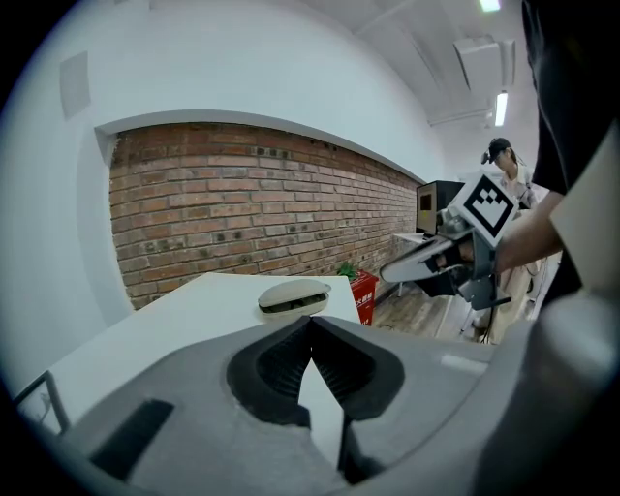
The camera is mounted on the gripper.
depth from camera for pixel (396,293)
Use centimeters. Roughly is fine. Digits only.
162
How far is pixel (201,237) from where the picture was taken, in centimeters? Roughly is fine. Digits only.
56
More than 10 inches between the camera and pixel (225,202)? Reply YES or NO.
YES
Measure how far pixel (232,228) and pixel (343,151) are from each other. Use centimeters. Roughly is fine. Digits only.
91
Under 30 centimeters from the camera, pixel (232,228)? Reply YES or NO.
NO
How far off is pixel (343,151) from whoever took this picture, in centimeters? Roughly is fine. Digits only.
94
